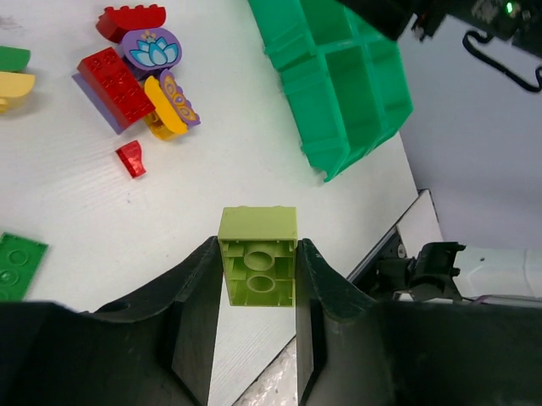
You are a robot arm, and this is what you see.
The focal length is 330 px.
What's the distance to the spot at pixel [344, 209] from the camera position? No need to be exact.
=> approximately 56 cm
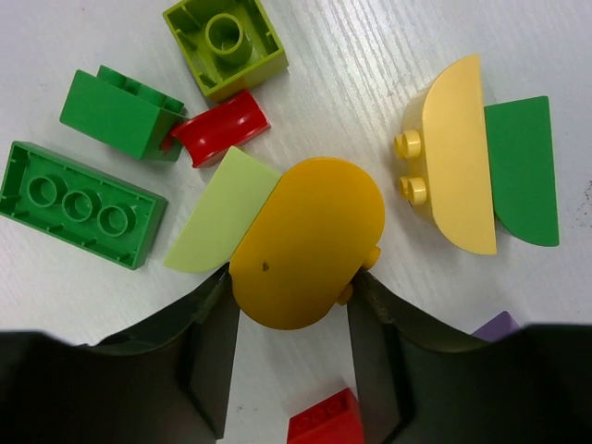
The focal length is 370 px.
What's the distance to the spot at pixel [382, 413] from the camera position? No need to be exact.
=> approximately 8 cm
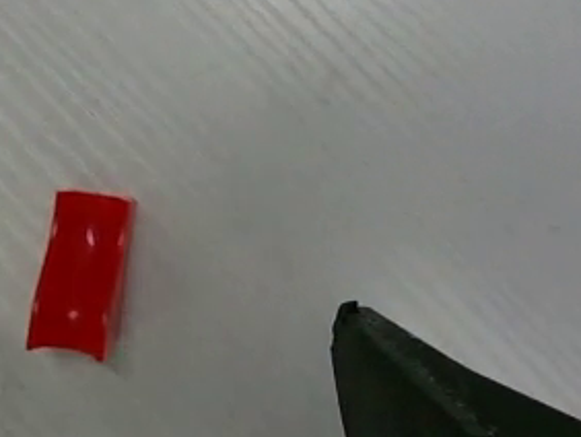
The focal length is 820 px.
What's the distance to the spot at pixel [511, 73] from the camera position? No need to be exact.
=> approximately 17 cm
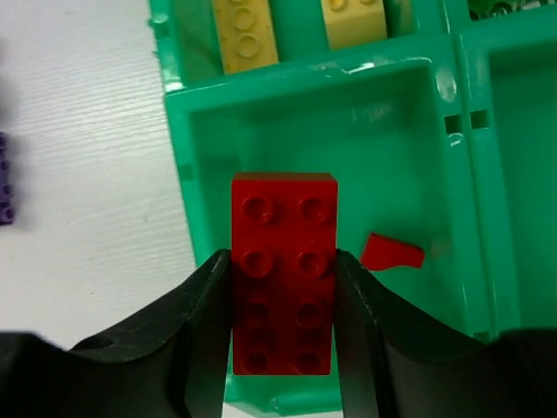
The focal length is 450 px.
What's the distance to the spot at pixel [379, 151] from the camera position? No need to be exact.
=> approximately 25 cm
